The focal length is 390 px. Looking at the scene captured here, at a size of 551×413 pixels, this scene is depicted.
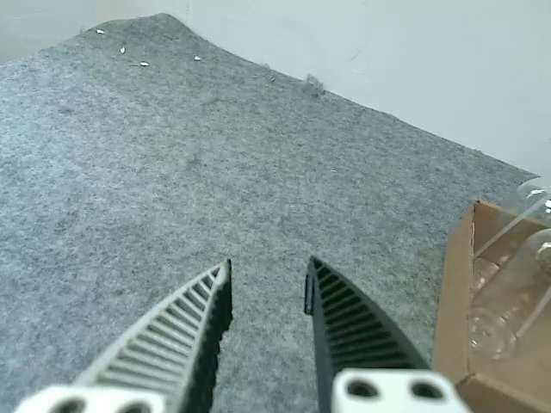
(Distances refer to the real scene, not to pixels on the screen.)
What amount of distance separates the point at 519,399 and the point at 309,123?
35.1 cm

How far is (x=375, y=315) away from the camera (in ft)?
0.322

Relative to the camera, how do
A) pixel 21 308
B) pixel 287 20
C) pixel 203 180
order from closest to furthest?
pixel 21 308, pixel 203 180, pixel 287 20

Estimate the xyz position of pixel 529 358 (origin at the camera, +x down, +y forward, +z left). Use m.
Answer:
(0.119, 0.310, -0.204)

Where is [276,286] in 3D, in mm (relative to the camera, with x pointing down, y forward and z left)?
(60, 301, -2)

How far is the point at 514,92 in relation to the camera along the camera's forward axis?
1.602 ft

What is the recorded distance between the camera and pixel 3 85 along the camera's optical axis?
0.415 metres

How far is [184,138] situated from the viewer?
411 mm

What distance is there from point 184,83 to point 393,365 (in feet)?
1.527

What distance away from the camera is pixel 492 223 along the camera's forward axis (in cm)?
34.9

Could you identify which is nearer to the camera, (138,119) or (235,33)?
(138,119)

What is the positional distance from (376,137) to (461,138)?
0.148 meters

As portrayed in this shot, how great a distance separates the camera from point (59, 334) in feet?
0.811

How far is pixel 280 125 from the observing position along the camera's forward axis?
46.5cm

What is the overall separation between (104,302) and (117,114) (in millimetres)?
233

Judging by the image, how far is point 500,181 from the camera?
0.474 meters

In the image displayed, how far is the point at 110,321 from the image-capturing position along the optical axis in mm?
256

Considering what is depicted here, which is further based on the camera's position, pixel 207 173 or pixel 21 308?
pixel 207 173

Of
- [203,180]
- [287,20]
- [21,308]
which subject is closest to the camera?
[21,308]

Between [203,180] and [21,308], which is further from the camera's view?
[203,180]

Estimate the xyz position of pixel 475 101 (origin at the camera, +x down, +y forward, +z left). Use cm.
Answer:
(-14.4, 51.2, -26.5)

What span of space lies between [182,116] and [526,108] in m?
0.428

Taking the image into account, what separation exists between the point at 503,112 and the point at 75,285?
1.734 ft
